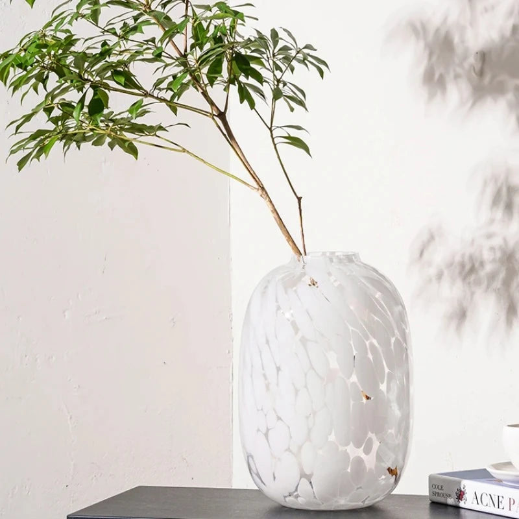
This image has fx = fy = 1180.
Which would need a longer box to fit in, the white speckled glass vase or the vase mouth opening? The white speckled glass vase.
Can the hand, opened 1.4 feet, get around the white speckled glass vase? Yes.
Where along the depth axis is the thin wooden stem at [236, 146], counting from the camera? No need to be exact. Approximately 5 feet.
